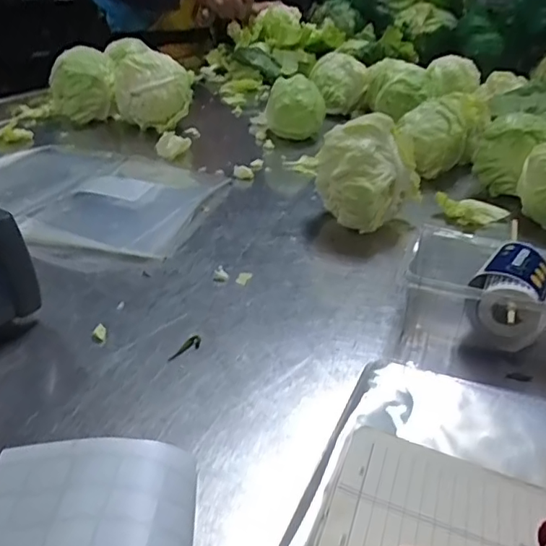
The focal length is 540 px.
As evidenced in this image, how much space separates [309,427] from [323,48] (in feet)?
3.86

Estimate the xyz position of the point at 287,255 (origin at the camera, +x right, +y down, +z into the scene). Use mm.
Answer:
(15, -19, 583)

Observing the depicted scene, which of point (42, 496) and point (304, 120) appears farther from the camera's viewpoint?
point (304, 120)

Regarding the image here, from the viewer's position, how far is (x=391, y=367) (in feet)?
1.31

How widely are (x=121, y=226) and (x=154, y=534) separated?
15.79 inches

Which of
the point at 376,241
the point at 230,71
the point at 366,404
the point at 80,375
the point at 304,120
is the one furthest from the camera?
the point at 230,71

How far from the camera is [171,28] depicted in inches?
54.24

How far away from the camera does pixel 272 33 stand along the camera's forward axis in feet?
4.42

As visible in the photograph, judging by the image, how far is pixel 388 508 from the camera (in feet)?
0.97

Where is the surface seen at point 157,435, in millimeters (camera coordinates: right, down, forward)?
(-79, 111, 358)

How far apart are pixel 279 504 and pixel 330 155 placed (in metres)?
0.39

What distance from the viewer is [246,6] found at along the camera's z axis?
1.22 m

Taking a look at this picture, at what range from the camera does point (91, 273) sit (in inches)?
21.03

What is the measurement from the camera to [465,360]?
44.5 cm

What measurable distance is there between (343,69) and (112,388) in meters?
0.84

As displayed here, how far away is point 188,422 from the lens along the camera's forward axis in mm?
371

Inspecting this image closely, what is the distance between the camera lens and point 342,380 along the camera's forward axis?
1.350 feet

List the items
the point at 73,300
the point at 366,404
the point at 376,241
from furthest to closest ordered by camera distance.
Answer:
1. the point at 376,241
2. the point at 73,300
3. the point at 366,404

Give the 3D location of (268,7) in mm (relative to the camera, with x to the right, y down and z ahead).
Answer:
(-12, -645, 1338)

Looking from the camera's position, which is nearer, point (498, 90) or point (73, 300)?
point (73, 300)

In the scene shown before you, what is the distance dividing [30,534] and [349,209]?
434 mm

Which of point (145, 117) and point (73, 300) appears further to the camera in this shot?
point (145, 117)

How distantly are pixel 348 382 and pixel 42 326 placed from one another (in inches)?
10.55
